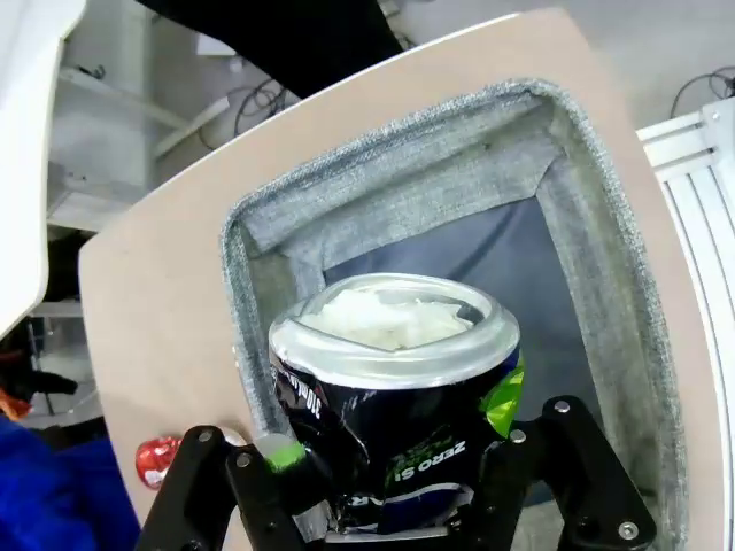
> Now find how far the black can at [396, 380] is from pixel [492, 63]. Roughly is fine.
Around 28 centimetres.
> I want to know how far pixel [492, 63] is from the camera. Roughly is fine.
Around 28 centimetres.
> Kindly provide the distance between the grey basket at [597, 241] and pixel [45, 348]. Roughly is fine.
Around 233 centimetres.
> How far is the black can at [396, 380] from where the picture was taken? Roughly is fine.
Around 9 centimetres.
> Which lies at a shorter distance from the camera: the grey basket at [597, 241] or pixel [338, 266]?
The grey basket at [597, 241].
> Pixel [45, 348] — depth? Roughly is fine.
Around 166 centimetres.
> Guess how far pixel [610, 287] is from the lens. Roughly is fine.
Around 23 centimetres.
